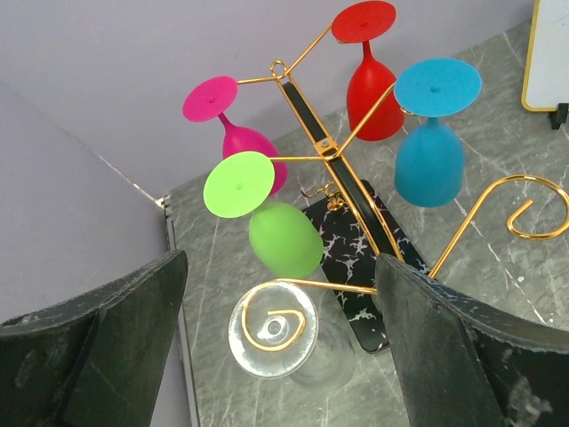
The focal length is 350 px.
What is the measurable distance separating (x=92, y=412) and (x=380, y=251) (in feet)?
0.791

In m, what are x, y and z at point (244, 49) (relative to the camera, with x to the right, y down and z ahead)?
(-0.065, -0.277, 0.577)

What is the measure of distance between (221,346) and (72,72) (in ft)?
1.592

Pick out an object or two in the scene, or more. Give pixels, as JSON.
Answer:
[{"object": "clear wine glass", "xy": [271, 331]}, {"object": "wine glass rack", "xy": [330, 158]}]

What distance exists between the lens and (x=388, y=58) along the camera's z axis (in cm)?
67.0

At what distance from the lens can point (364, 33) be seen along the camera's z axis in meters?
0.397

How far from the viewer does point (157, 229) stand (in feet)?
2.440

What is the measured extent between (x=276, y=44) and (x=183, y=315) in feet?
1.640

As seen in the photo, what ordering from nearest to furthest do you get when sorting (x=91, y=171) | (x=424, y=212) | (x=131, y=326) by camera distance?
(x=131, y=326) → (x=424, y=212) → (x=91, y=171)

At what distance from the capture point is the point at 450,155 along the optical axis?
38.7cm

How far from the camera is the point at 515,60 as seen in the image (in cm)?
64.9

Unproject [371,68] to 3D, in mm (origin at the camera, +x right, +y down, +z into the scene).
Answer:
(114, -192, 451)

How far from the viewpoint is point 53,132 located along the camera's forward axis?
21.88 inches

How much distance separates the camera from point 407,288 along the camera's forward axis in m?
0.111

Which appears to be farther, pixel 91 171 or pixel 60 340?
pixel 91 171

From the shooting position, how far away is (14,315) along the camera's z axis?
365 millimetres

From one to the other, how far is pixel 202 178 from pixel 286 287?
55.5 cm

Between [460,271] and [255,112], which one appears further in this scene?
[255,112]
